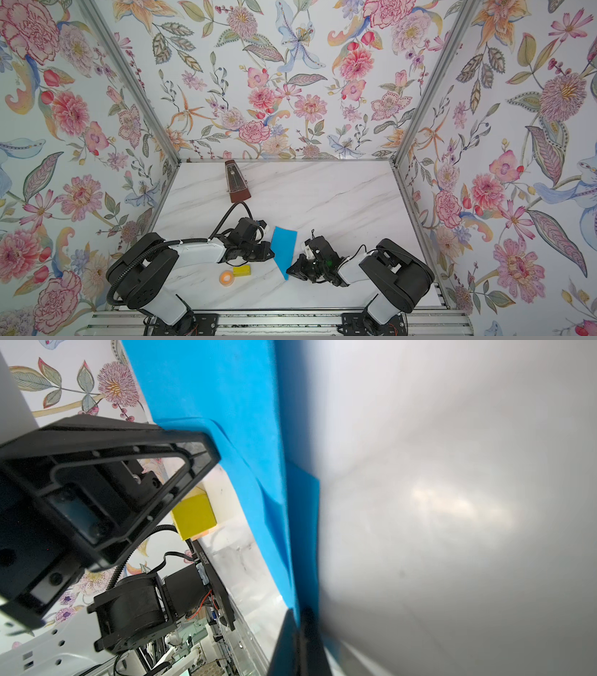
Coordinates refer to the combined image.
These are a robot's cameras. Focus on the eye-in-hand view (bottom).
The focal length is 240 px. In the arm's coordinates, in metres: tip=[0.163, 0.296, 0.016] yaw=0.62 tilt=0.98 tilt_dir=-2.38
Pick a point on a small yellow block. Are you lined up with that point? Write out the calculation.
Small yellow block: at (193, 517)
Spot straight below the gripper: (306, 613)
Error right in the picture ≈ -0.132 m
Error up in the picture ≈ -0.036 m (measured in the arm's xy plane; from this camera angle, the point appears above the landing spot)
Picture right, in the arm's axes = (cos(yaw), sin(yaw)) = (cos(0.62), sin(0.62)) = (0.814, 0.581)
Picture up, in the arm's axes = (-sin(yaw), cos(yaw)) = (-0.581, 0.814)
Move = error right · picture right + error up · picture up = -0.132 · (0.814, 0.581) + (-0.036) · (-0.581, 0.814) = (-0.087, -0.106) m
Target = tip + move = (0.163, 0.296) + (-0.087, -0.106) = (0.076, 0.190) m
Distance to move = √((-0.087)² + (-0.106)²) = 0.137 m
Lined up (within 0.02 m)? 0.137 ≥ 0.02, so no
